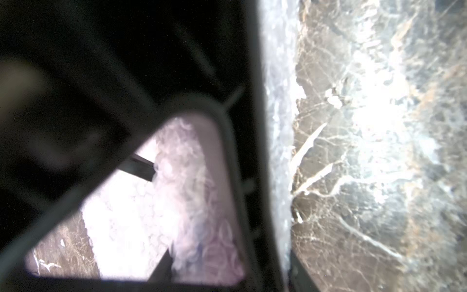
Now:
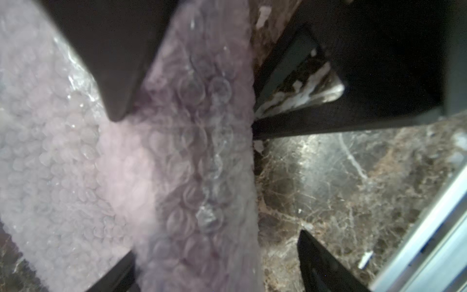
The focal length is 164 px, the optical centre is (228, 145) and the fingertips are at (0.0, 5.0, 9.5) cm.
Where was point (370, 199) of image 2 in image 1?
[423, 280]
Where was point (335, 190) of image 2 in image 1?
[372, 277]
